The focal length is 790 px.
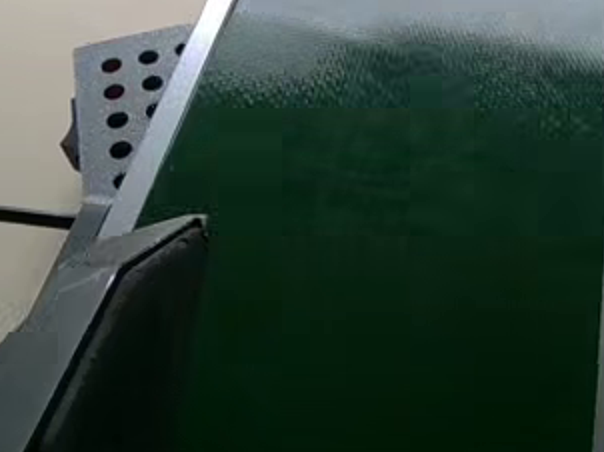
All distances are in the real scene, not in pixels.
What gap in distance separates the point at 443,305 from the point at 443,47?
5.5 centimetres

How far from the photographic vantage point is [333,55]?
0.155 metres

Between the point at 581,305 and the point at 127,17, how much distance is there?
0.153m

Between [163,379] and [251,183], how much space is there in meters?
0.063

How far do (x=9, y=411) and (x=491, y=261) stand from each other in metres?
0.082

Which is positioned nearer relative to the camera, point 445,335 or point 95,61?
point 445,335

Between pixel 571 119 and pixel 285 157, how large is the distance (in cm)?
5.3

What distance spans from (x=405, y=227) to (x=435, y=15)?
49 mm

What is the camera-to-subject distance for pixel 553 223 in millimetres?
129

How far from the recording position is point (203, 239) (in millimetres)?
106

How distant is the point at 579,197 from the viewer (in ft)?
0.427

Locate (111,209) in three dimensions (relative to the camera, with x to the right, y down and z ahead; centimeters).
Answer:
(-3.5, -0.3, 15.3)

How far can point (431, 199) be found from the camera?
135mm

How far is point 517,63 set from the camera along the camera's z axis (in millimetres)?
146

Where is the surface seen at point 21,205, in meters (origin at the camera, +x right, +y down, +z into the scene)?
(-0.065, -0.005, 0.193)

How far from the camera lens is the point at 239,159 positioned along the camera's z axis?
147mm

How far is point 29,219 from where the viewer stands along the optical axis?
19.0cm

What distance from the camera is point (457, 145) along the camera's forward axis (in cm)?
13.9

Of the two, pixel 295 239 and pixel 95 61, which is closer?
pixel 295 239

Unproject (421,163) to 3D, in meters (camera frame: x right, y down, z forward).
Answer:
(0.021, -0.011, 0.139)
